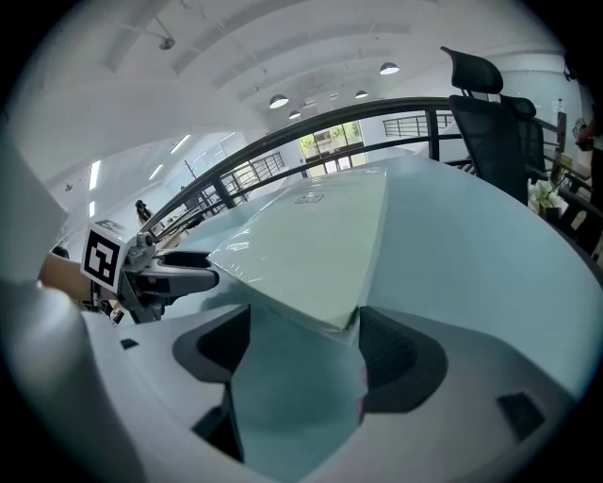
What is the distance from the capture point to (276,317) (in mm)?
160

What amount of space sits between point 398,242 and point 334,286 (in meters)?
0.146

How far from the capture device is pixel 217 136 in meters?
3.982

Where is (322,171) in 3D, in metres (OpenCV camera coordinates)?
(1.316, -3.861, 7.987)

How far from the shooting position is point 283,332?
14.1 cm

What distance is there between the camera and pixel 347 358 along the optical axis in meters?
0.101

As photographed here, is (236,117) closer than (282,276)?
No

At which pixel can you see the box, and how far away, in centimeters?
(311, 245), 12.5 centimeters

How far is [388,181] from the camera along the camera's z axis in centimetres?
34.1

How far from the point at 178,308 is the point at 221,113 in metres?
4.988

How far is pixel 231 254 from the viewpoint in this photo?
15.0 centimetres

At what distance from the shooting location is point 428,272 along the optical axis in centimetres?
13.1

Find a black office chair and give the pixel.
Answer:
(489, 107)

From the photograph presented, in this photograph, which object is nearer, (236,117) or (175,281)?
(175,281)

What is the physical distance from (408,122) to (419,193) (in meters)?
6.865

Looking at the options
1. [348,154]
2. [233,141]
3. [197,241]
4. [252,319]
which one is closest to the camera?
[252,319]

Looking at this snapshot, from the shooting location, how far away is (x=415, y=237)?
176 mm

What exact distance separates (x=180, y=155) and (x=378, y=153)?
8847mm

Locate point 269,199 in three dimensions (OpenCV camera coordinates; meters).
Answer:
(-0.131, -0.153, 0.580)
